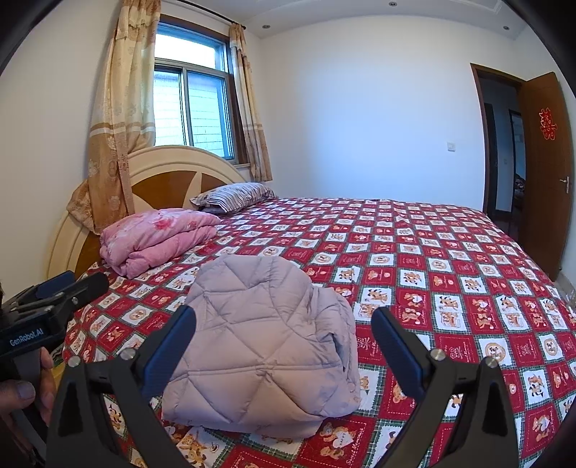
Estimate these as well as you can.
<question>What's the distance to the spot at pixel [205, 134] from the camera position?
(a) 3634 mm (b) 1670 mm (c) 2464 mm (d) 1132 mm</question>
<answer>b</answer>
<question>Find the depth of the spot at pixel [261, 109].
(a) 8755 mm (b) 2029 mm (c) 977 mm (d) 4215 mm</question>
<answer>b</answer>
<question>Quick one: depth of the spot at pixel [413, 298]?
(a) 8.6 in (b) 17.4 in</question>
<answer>b</answer>
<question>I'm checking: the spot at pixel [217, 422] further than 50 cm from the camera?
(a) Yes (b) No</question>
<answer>b</answer>
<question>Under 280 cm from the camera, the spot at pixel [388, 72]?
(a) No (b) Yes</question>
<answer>b</answer>
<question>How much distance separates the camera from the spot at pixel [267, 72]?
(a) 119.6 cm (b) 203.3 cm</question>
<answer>b</answer>
